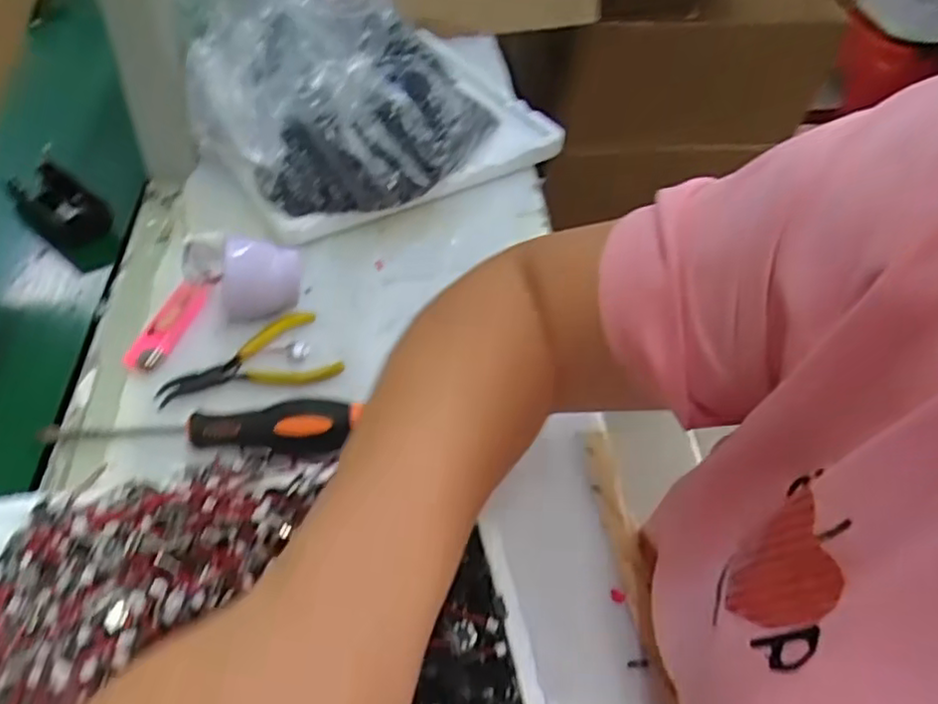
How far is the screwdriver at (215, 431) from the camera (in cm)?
38.9
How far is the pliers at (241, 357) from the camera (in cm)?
44.3
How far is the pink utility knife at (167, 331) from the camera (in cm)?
45.0
